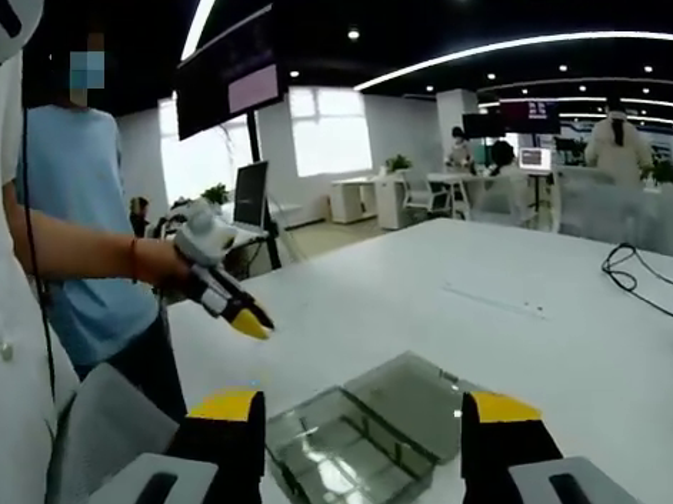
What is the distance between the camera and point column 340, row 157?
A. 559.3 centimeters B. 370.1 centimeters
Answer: A.
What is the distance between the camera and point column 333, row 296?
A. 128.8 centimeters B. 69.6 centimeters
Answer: B.
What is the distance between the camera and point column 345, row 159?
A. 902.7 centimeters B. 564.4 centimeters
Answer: B.
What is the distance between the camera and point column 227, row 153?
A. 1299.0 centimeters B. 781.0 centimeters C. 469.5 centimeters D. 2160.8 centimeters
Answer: C.
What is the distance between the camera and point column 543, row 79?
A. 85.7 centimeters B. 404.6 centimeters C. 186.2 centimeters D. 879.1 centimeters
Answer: B.
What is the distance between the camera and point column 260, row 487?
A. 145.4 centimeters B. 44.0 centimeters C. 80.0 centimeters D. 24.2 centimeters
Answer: D.
